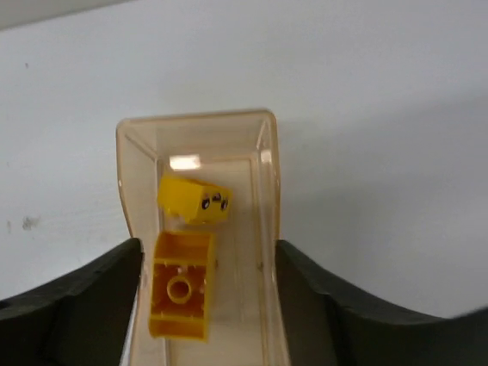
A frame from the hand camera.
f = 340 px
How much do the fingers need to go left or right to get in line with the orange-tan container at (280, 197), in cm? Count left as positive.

-4.5

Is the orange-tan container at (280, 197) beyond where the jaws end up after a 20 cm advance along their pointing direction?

No

